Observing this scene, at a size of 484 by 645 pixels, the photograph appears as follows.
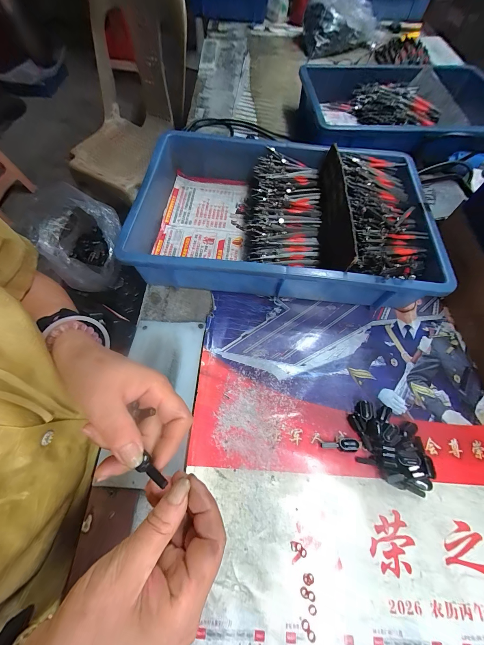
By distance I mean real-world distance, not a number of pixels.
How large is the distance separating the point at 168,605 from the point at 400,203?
516mm

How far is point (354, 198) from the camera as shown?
372 millimetres

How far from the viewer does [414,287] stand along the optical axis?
12.10 inches

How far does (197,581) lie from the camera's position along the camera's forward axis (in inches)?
5.75

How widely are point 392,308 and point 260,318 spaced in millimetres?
204

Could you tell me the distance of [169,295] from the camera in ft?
1.240

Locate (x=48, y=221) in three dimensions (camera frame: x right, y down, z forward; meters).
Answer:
(-0.367, -0.192, 0.472)

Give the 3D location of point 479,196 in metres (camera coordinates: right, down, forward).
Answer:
(0.303, -0.161, 0.316)

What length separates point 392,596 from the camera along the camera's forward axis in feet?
0.791

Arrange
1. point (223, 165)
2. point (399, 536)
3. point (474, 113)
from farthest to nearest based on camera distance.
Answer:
point (474, 113), point (223, 165), point (399, 536)

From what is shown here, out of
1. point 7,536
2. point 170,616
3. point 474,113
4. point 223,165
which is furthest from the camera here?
point 474,113

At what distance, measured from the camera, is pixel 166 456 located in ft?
0.623

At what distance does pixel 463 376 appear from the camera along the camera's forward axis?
0.339 metres

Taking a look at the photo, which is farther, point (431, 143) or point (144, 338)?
point (431, 143)

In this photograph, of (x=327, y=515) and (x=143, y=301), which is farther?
(x=143, y=301)

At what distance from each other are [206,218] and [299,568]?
1.635 ft

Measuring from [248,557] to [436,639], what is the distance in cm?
18.4

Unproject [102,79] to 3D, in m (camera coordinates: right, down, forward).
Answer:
(-0.548, -0.960, 0.978)

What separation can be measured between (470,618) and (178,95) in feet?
4.515

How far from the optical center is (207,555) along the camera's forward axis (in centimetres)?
15.5

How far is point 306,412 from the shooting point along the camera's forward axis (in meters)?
0.312

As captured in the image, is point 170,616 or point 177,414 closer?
point 170,616

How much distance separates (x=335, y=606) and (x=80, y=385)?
311 mm
